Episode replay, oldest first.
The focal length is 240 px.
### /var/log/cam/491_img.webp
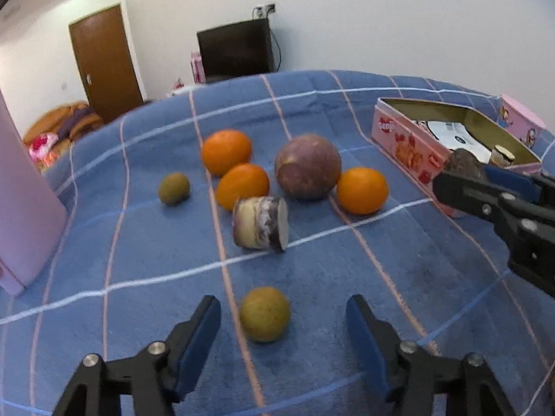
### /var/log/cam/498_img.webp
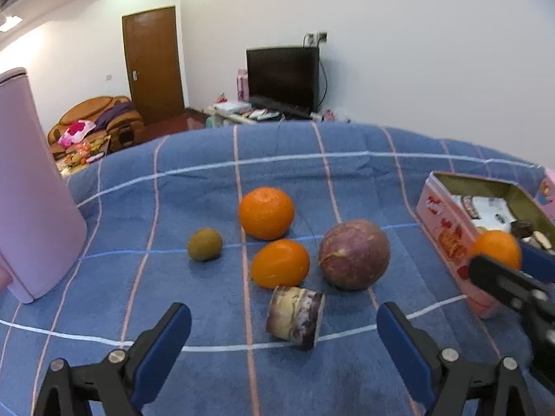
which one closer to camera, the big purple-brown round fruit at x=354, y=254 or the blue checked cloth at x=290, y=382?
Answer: the blue checked cloth
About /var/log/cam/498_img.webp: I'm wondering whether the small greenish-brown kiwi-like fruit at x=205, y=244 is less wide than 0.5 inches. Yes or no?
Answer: no
